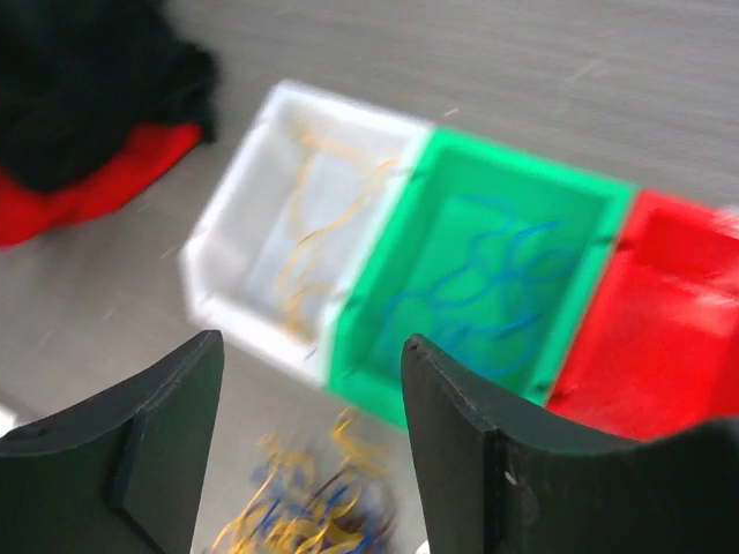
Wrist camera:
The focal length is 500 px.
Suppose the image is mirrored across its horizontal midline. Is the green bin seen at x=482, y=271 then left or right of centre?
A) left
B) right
B)
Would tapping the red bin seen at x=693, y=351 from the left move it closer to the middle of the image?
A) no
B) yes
A)
